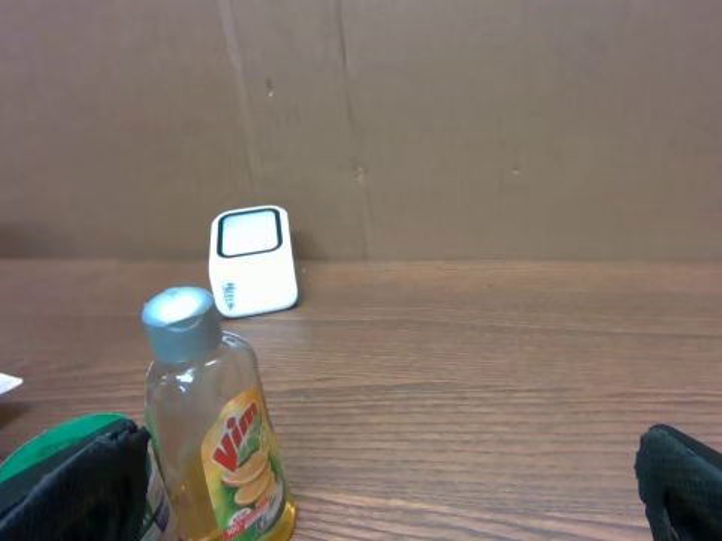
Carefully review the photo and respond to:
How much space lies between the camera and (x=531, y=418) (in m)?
0.35

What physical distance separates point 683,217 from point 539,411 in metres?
0.34

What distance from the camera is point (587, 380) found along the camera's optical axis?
0.38 meters

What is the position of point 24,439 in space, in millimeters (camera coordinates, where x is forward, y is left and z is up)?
(409, 265, -134)

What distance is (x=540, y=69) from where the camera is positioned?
1.677 feet

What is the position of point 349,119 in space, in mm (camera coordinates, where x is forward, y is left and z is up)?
(593, 12, 183)

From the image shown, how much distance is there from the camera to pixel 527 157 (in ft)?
1.81

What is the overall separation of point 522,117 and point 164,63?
446 millimetres

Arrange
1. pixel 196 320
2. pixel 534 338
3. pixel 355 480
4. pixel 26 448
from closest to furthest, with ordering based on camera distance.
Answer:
pixel 196 320
pixel 26 448
pixel 355 480
pixel 534 338

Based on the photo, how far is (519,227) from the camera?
59.0 cm

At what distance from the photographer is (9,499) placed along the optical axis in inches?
2.70

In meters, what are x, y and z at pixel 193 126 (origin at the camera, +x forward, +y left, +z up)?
(0.656, 0.217, 0.188)

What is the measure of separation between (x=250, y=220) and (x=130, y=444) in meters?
0.52

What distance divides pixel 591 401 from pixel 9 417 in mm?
481

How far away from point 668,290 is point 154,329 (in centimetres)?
50.1

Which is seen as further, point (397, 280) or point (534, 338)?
point (397, 280)

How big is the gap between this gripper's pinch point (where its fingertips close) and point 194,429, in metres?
0.17

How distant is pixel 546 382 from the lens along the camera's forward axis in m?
0.39

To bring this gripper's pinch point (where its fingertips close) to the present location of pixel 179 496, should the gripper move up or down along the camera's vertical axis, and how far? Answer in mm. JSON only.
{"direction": "down", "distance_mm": 79}

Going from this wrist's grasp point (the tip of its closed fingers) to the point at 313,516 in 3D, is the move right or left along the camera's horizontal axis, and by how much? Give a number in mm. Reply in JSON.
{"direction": "left", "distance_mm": 37}

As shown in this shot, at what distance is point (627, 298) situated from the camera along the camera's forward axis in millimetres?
488

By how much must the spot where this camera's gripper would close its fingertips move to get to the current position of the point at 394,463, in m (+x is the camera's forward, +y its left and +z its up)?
(0.239, -0.015, -0.098)

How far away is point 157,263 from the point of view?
0.74 metres

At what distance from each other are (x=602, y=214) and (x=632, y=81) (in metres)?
0.15

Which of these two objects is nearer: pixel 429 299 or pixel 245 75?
pixel 429 299

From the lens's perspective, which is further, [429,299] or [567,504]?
[429,299]

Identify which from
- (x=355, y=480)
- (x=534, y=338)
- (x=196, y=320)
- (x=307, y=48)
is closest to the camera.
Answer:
(x=196, y=320)
